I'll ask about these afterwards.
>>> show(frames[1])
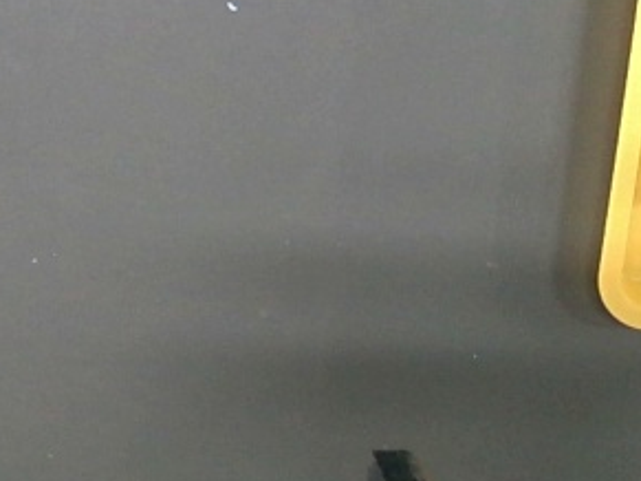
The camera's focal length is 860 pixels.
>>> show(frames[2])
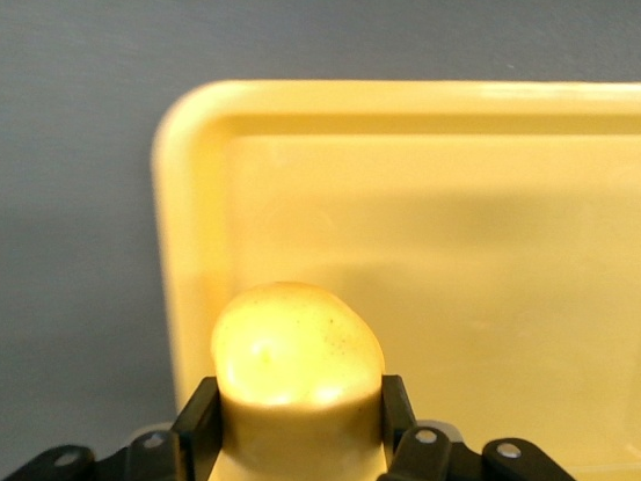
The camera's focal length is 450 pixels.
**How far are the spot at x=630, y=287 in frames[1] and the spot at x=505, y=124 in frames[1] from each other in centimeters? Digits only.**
13.7

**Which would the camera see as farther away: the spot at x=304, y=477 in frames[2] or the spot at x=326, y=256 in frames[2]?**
spot at x=326, y=256 in frames[2]

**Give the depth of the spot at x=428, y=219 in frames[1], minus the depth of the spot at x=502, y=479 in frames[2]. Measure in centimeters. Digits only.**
49.2

